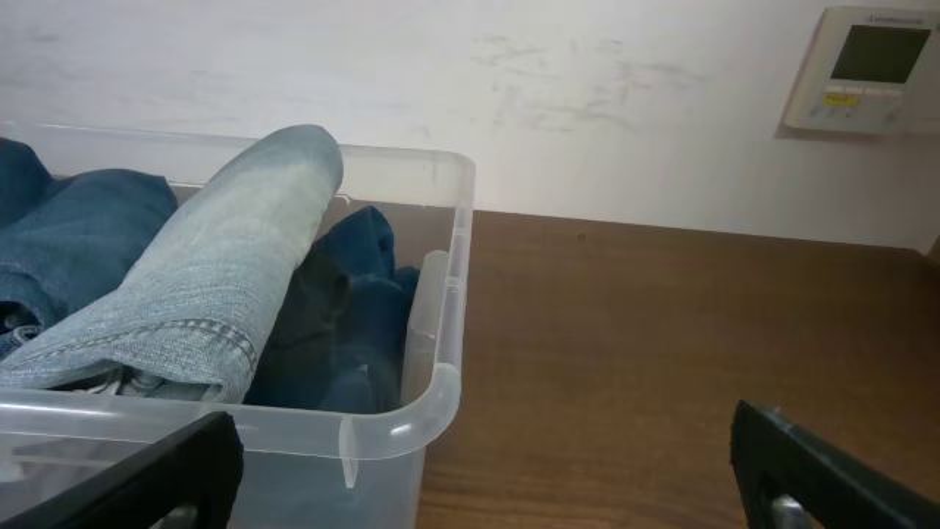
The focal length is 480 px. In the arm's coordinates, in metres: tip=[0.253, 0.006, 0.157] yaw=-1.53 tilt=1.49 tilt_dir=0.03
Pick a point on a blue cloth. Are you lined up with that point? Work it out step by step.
Blue cloth: pixel (85, 219)
Going straight down, the gripper lands: below the picture
Offset right in the picture: about -0.243 m
Offset up in the picture: about 0.212 m
Picture right, in the arm's axes = (cos(yaw), sin(yaw)) = (cos(-1.53), sin(-1.53)) = (0.041, -0.999)
Picture up, in the arm's axes = (-sin(yaw), cos(yaw)) = (0.999, 0.041)
Move = offset right * picture right + offset up * picture up = -0.243 * (0.041, -0.999) + 0.212 * (0.999, 0.041) = (0.202, 0.251) m
Target = tip + move = (0.253, 0.006) + (0.202, 0.251) = (0.455, 0.257) m
Distance to move = sqrt(0.202^2 + 0.251^2) = 0.322 m
Lined up (within 0.02 m)? 0.322 >= 0.02, so no
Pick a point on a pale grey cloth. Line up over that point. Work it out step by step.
Pale grey cloth: pixel (181, 325)
Going straight down, the gripper lands: below the picture
Offset right in the picture: about -0.093 m
Offset up in the picture: about 0.060 m
Picture right, in the arm's axes = (cos(yaw), sin(yaw)) = (cos(-1.53), sin(-1.53)) = (0.041, -0.999)
Picture up, in the arm's axes = (-sin(yaw), cos(yaw)) = (0.999, 0.041)
Move = offset right * picture right + offset up * picture up = -0.093 * (0.041, -0.999) + 0.060 * (0.999, 0.041) = (0.056, 0.095) m
Target = tip + move = (0.253, 0.006) + (0.056, 0.095) = (0.309, 0.101) m
Distance to move = sqrt(0.056^2 + 0.095^2) = 0.110 m
Lined up already (within 0.02 m)? 0.110 >= 0.02, so no
